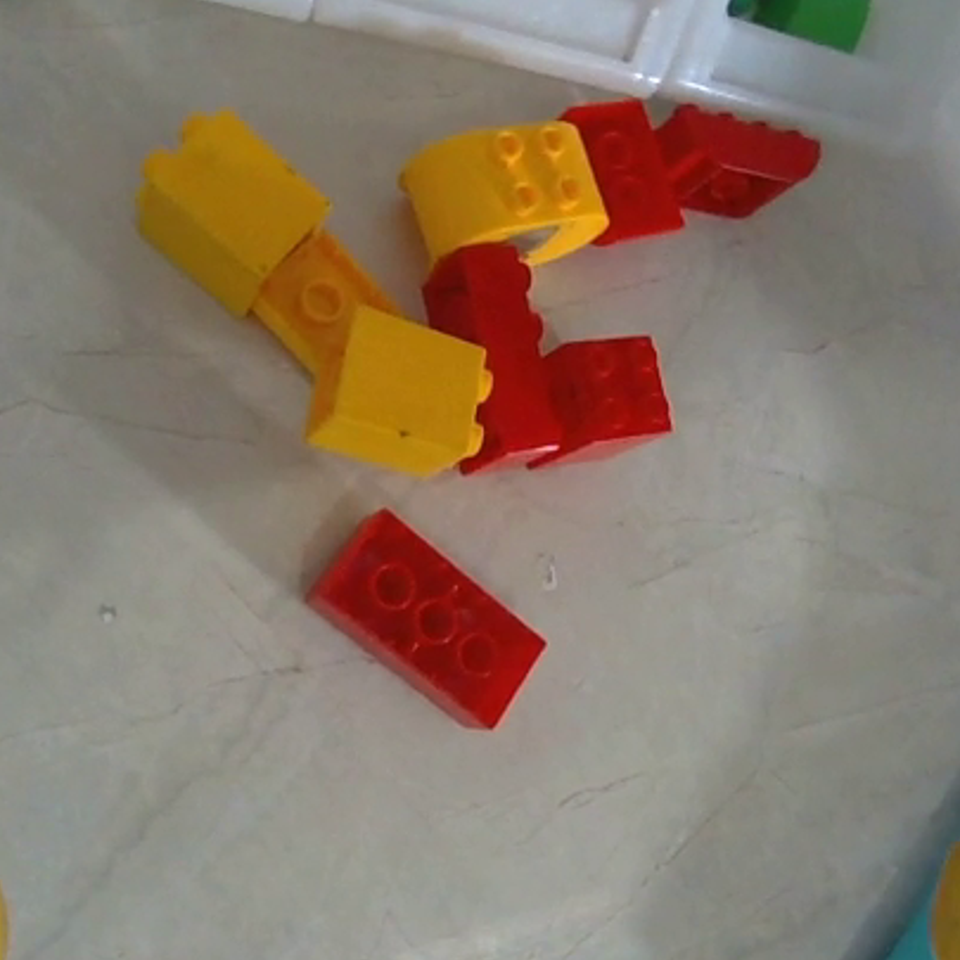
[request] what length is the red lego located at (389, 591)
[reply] Roughly 6.4 centimeters.
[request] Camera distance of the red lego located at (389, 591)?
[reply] Roughly 26.1 centimeters.
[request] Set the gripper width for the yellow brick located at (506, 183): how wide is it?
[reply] Roughly 5.6 centimeters.
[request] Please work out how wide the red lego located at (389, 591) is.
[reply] Roughly 3.3 centimeters.
